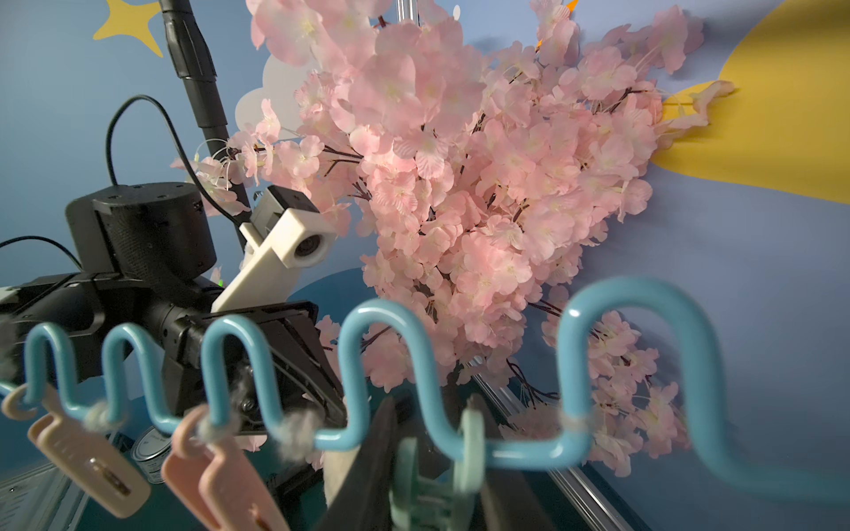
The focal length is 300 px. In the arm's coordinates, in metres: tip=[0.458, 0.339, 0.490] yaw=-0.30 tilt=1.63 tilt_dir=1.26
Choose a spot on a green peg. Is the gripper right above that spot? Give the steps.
Green peg: pixel (432, 482)
Where the gripper would land: (427, 417)
Offset right in the image ≈ 0.001 m
Offset up in the image ≈ -0.022 m
Image right, in the arm's axes = (cos(yaw), sin(yaw)) = (cos(-0.30), sin(-0.30)) = (0.955, -0.296)
Image up, in the arm's axes = (-sin(yaw), cos(yaw)) = (0.296, 0.955)
Move = offset right · image right + offset up · image up = 0.001 · (0.955, -0.296) + (-0.022) · (0.296, 0.955) = (-0.006, -0.021) m
New position = tip + move = (0.458, 0.339) + (-0.006, -0.021) = (0.452, 0.318) m
Length of the move = √((-0.006)² + (-0.021)²) = 0.022 m
Lined up (within 0.02 m)? 0.022 ≥ 0.02, so no
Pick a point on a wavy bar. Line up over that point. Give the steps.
Wavy bar: pixel (354, 372)
Where the gripper would land: (427, 417)
Offset right in the image ≈ -0.022 m
Offset up in the image ≈ 0.003 m
Image right, in the arm's axes = (cos(yaw), sin(yaw)) = (cos(-0.30), sin(-0.30)) = (0.955, -0.296)
Image up, in the arm's axes = (-sin(yaw), cos(yaw)) = (0.296, 0.955)
Move = offset right · image right + offset up · image up = -0.022 · (0.955, -0.296) + 0.003 · (0.296, 0.955) = (-0.020, 0.009) m
New position = tip + move = (0.458, 0.339) + (-0.020, 0.009) = (0.438, 0.348) m
Length of the move = √((-0.020)² + 0.009²) = 0.022 m
Lined up before the move (within 0.02 m)? 0.022 ≥ 0.02, so no
